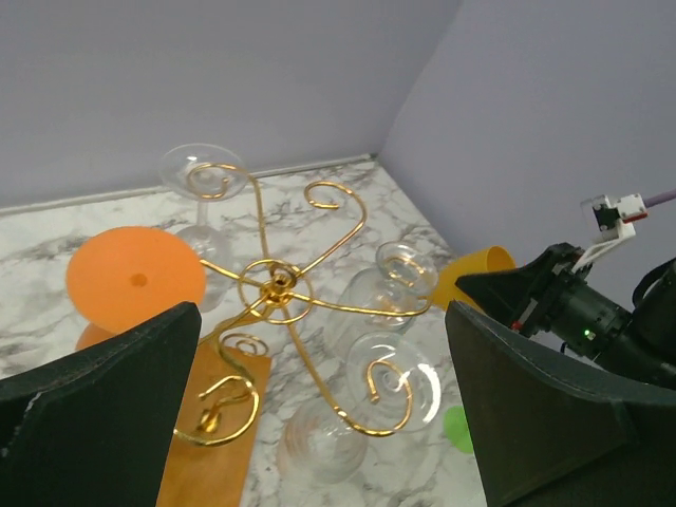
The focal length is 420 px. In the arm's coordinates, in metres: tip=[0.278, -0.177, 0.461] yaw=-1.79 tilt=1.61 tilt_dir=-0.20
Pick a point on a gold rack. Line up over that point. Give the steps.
Gold rack: pixel (278, 290)
Spot straight below the gripper: below the picture
Gap right in the picture ≈ 0.005 m
Gap up in the picture ≈ 0.098 m
Picture right, in the arm's axes = (cos(yaw), sin(yaw)) = (cos(-1.79), sin(-1.79)) = (-0.217, -0.976)
Picture up, in the arm's axes = (-sin(yaw), cos(yaw)) = (0.976, -0.217)
Move = gap right × picture right + gap up × picture up = 0.005 × (-0.217, -0.976) + 0.098 × (0.976, -0.217) = (0.095, -0.026) m
Target = tip + move = (0.278, -0.177) + (0.095, -0.026) = (0.373, -0.203) m
Distance to move = √(0.095² + (-0.026)²) = 0.098 m
Already lined up (within 0.02 m)? 0.098 ≥ 0.02, so no
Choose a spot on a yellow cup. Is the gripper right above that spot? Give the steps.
Yellow cup: pixel (489, 259)
Spot straight below the gripper: below the picture
Gap right in the picture ≈ 0.255 m
Gap up in the picture ≈ 0.244 m
Picture right, in the arm's axes = (cos(yaw), sin(yaw)) = (cos(-1.79), sin(-1.79)) = (-0.217, -0.976)
Picture up, in the arm's axes = (-sin(yaw), cos(yaw)) = (0.976, -0.217)
Move = gap right × picture right + gap up × picture up = 0.255 × (-0.217, -0.976) + 0.244 × (0.976, -0.217) = (0.183, -0.302) m
Target = tip + move = (0.278, -0.177) + (0.183, -0.302) = (0.461, -0.479) m
Distance to move = √(0.183² + (-0.302)²) = 0.353 m
Lined up (within 0.02 m)? 0.353 ≥ 0.02, so no
